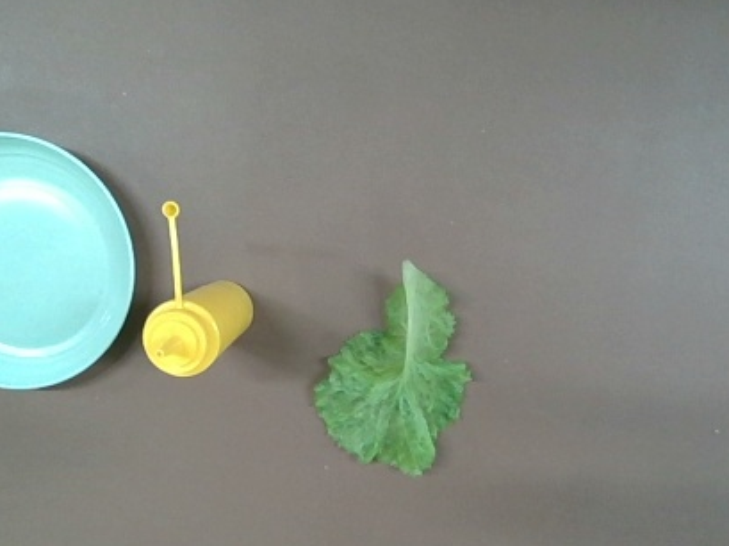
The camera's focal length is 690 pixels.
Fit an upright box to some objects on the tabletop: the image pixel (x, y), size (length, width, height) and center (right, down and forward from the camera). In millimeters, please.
- yellow sauce bottle: [188, 332], [101, 47, 152], [-109, 5, 479] mm
- green lettuce leaf: [387, 397], [153, 110, 32], [33, 86, 544] mm

